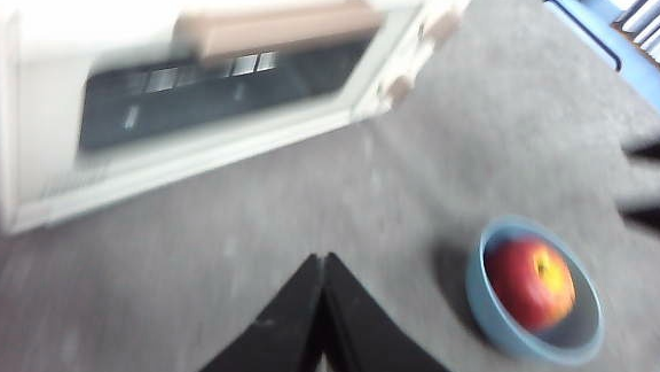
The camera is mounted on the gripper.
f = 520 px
does the gripper need to shift right to line up with the blue bowl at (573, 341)
(Y/N) -> Y
distance gripper fingertips→the apple? Answer in m. A rough figure will do. -> around 0.36 m
Along the gripper's forward direction, how far do the fingertips have left to the blue bowl? Answer in m. A rough figure will do. -> around 0.25 m
